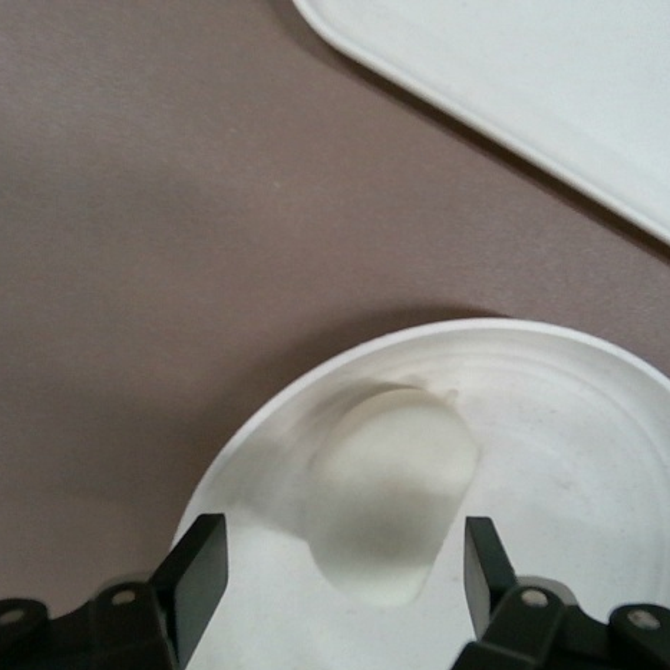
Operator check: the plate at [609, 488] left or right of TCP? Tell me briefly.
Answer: right
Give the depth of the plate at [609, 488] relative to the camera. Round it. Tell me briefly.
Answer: Approximately 8 inches.
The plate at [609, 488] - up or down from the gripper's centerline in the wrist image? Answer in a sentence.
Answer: The answer is up.
